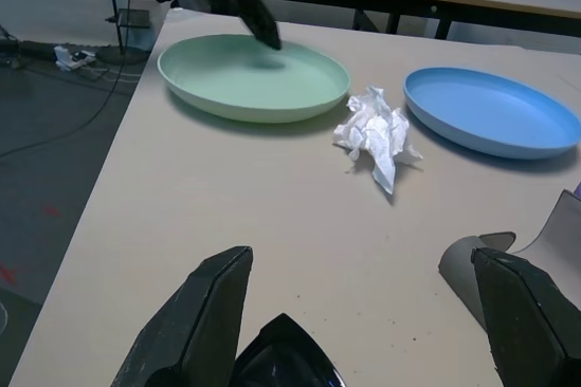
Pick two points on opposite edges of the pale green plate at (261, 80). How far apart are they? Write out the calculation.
Real size ≈ 18.1 cm
Opposite edges: (157, 63), (344, 94)
Apparent size = √((344 - 157)² + (94 - 63)²) = 190 px
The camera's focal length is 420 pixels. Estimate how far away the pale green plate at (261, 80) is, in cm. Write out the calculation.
Depth = focal length · real size / apparent size = 420 · 18.1 / 190 = 40.0 cm
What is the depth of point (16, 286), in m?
1.05
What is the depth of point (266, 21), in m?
0.45
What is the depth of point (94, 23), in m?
2.13
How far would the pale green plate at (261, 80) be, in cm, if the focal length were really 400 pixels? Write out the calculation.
Depth = focal length · real size / apparent size = 400 · 18.1 / 190 = 38.1 cm
